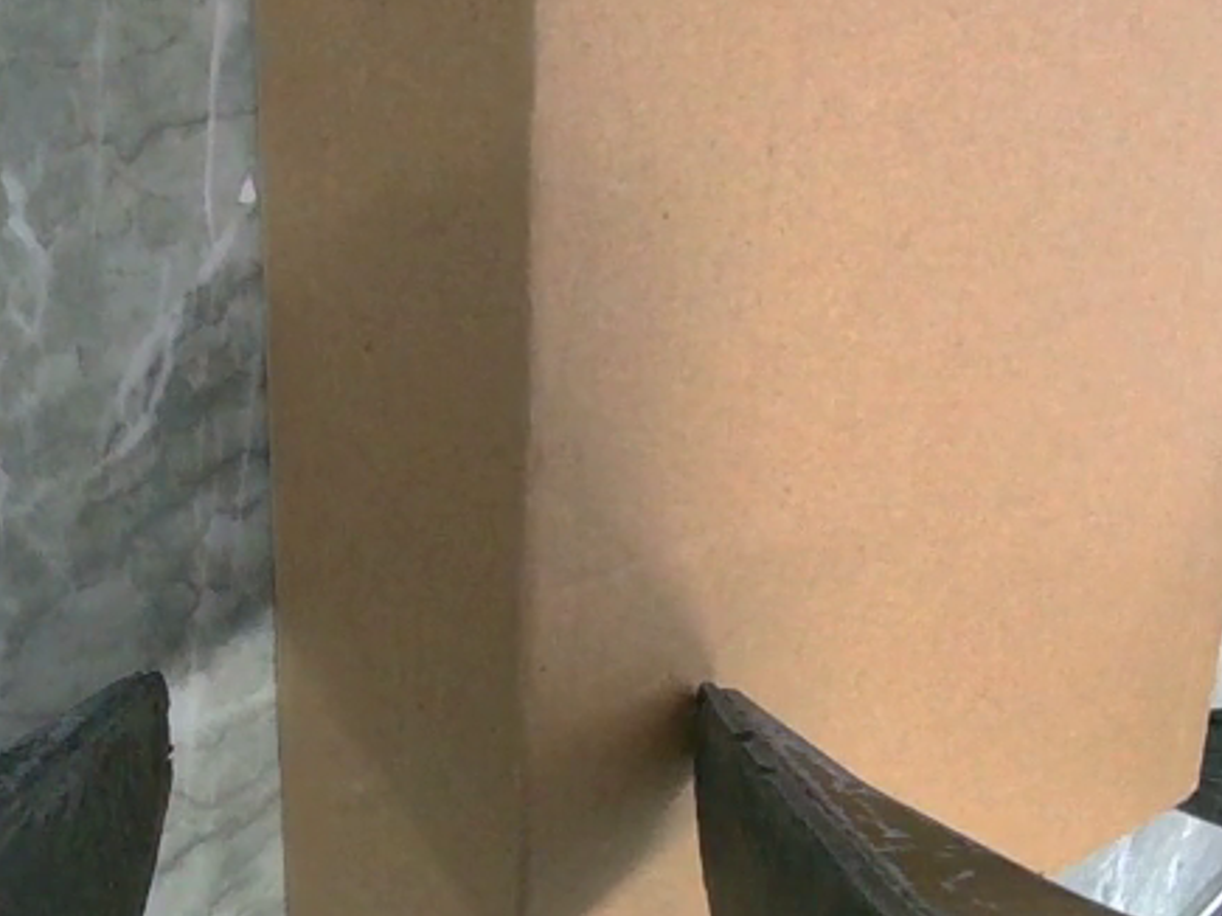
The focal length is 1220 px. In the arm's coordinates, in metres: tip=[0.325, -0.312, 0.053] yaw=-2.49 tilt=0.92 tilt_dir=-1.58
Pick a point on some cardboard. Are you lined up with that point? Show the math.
Cardboard: pixel (782, 178)
Where the gripper would land if lowered vertically: (427, 706)
Offset right in the image ≈ 0.032 m
Offset up in the image ≈ 0.063 m
Image right, in the arm's axes = (cos(yaw), sin(yaw)) = (cos(-2.49), sin(-2.49)) = (-0.795, -0.606)
Image up, in the arm's axes = (-sin(yaw), cos(yaw)) = (0.606, -0.795)
Move = offset right × image right + offset up × image up = 0.032 × (-0.795, -0.606) + 0.063 × (0.606, -0.795) = (0.013, -0.069) m
New position = tip + move = (0.325, -0.312) + (0.013, -0.069) = (0.338, -0.381) m
Distance to move = √(0.013² + (-0.069)²) = 0.070 m
Lined up (within 0.02 m)? 0.070 ≥ 0.02, so no
